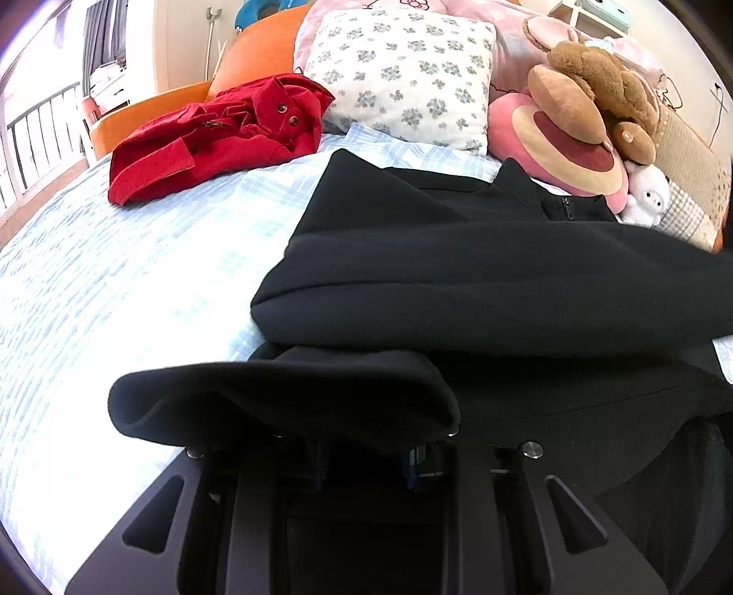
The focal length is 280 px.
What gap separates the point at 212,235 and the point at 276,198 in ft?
0.243

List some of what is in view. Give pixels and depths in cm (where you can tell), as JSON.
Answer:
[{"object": "floral pillow", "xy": [403, 68], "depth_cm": 36.8}, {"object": "red garment", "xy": [215, 132], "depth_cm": 30.9}, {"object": "brown plush bear", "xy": [596, 82]}, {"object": "blue checked bed", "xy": [114, 274]}]

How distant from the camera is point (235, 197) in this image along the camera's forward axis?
0.259 metres

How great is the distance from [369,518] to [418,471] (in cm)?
2.7

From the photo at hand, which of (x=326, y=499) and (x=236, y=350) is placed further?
(x=236, y=350)

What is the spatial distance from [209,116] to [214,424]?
413 millimetres

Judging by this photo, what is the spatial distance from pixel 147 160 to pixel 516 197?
17.99 inches

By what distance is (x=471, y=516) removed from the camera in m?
0.045

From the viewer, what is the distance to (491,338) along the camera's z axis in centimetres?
9.7

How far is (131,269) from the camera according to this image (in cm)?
19.3

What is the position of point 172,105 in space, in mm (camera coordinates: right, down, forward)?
(-600, -616, 550)

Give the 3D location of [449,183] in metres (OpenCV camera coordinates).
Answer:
(0.093, -0.135, 0.285)

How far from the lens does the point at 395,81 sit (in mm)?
379

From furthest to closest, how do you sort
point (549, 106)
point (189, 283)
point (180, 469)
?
point (549, 106) → point (189, 283) → point (180, 469)

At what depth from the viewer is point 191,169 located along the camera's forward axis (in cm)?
28.0

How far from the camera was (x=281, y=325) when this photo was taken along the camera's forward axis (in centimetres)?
11.7

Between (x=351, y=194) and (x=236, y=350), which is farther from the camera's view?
(x=351, y=194)

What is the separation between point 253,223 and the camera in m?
0.235
